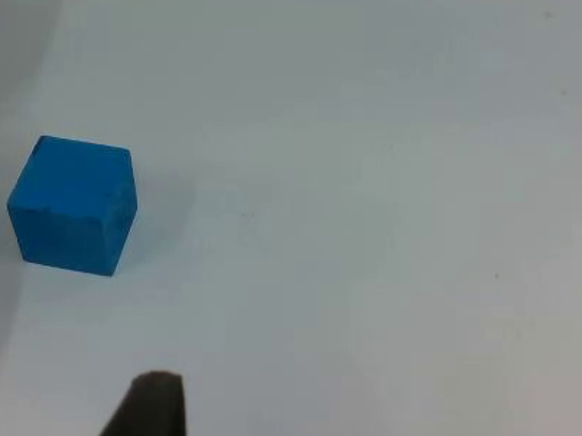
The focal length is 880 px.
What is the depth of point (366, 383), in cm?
42.6
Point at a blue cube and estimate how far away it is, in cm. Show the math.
Location: (72, 204)
Opposite edges: (61, 267), (83, 140)
Apparent size = sqrt((83 - 61)^2 + (267 - 140)^2) = 129 px
Physical size: about 6.8 cm
Distance from the camera = focal length * physical size / apparent size = 880 * 6.8 / 129 = 46.4 cm
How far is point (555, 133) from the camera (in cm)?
53.0
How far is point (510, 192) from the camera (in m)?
0.501
